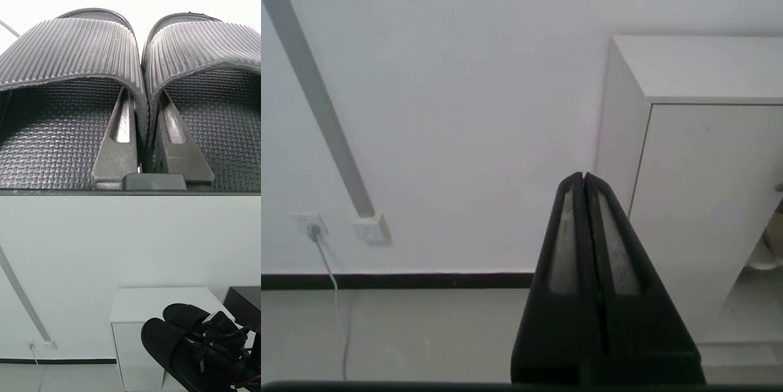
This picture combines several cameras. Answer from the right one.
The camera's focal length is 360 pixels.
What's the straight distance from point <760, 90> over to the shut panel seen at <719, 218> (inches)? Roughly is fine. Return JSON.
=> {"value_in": 7}
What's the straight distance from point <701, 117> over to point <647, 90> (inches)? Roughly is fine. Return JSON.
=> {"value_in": 3}
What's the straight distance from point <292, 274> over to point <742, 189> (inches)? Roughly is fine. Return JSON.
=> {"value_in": 42}
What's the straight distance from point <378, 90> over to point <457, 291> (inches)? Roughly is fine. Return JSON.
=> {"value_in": 22}
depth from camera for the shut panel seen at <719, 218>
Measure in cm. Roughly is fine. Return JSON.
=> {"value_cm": 48}
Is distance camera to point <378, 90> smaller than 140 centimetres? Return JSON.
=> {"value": true}
